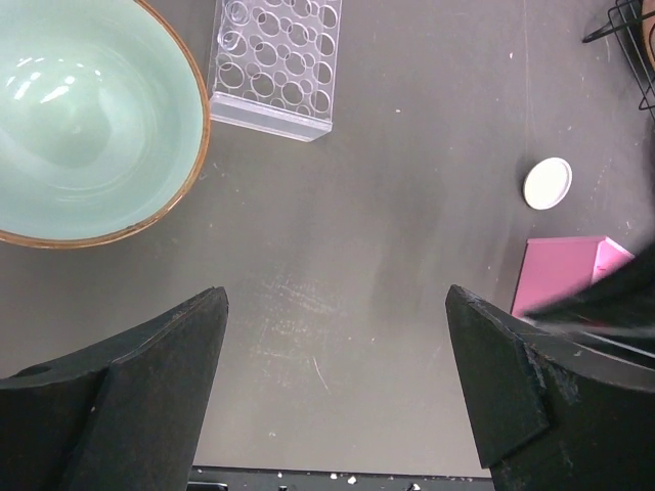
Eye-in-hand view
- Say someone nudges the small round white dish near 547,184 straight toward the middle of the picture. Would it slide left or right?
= left
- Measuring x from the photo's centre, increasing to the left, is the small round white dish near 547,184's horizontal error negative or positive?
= negative
